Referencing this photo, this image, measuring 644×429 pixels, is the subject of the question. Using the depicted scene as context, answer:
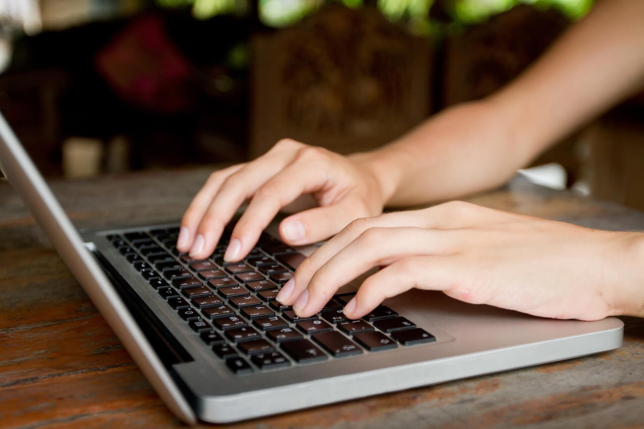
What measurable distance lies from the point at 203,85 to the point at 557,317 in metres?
3.58

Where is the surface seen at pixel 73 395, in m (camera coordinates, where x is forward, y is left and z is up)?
(0.44, 0.17, -0.12)

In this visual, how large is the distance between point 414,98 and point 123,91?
192 centimetres

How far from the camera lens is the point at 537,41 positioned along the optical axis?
7.97 ft

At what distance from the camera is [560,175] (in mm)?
2744

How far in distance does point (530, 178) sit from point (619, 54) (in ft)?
0.85

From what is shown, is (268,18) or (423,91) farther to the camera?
(268,18)

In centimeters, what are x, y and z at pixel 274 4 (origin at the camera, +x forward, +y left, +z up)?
(695, 51, 226)

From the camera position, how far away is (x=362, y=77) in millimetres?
2457

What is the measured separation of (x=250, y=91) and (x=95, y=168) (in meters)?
1.25

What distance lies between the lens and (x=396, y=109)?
8.26 ft

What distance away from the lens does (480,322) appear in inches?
19.3

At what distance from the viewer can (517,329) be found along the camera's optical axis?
0.48 metres

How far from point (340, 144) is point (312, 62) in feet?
1.04

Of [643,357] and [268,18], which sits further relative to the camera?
[268,18]

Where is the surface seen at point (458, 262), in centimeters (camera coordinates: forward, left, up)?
(51, -11, -4)

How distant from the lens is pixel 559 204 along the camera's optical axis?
0.99 m

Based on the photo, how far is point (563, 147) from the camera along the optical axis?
2.43 metres

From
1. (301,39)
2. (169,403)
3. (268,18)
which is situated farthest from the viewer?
(268,18)

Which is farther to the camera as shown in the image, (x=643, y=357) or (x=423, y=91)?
(x=423, y=91)

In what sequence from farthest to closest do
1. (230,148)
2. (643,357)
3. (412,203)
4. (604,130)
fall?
(230,148) > (604,130) > (412,203) > (643,357)

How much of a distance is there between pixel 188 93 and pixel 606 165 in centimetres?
236

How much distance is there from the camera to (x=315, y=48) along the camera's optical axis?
234cm
